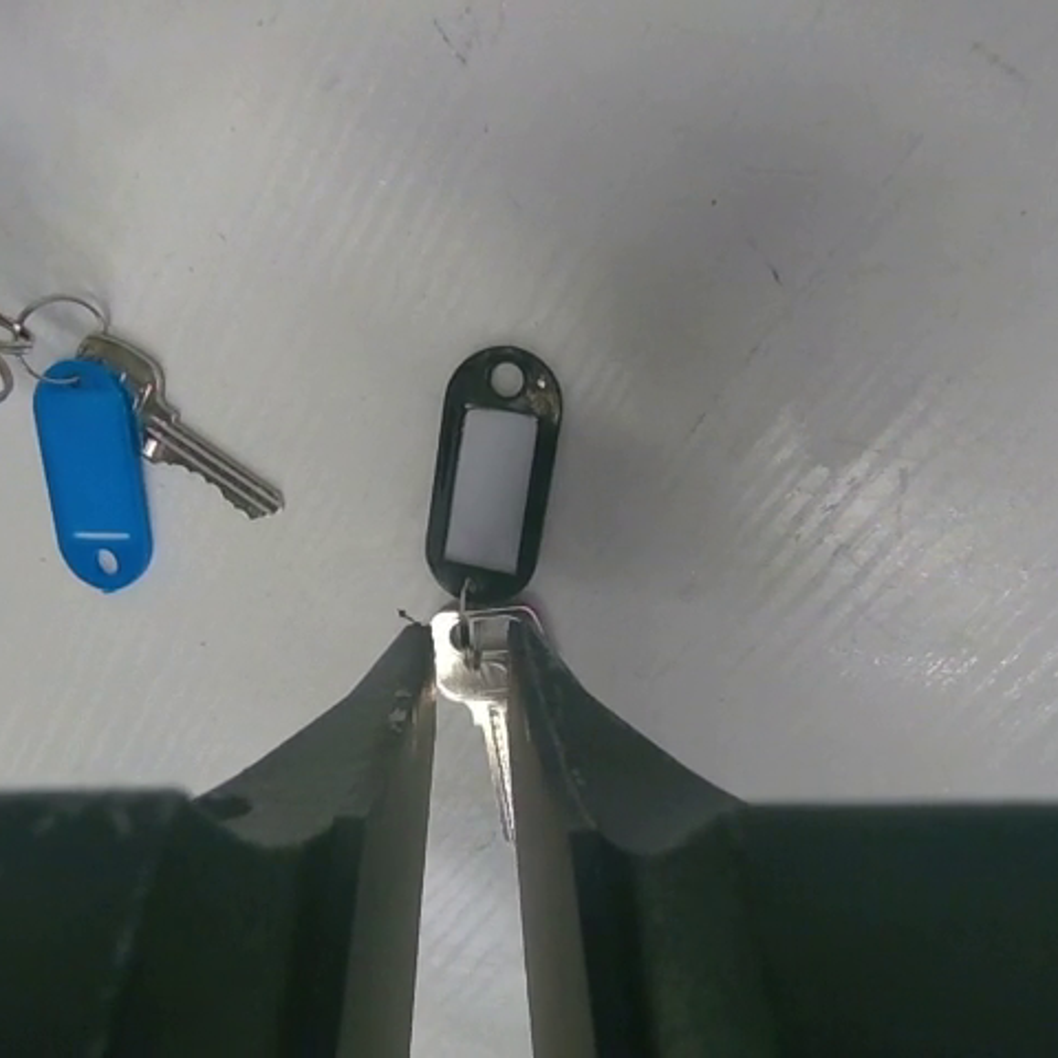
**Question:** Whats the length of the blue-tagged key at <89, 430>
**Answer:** 4.8 cm.

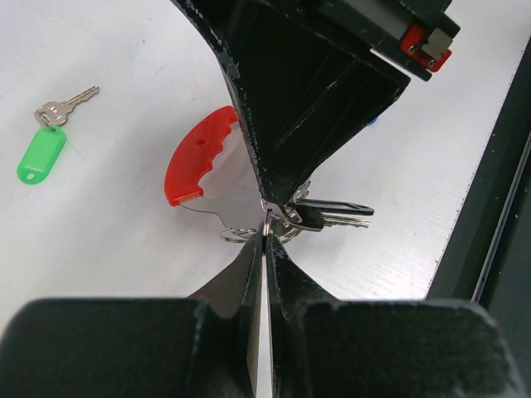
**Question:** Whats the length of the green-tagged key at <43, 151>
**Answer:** 4.9 cm.

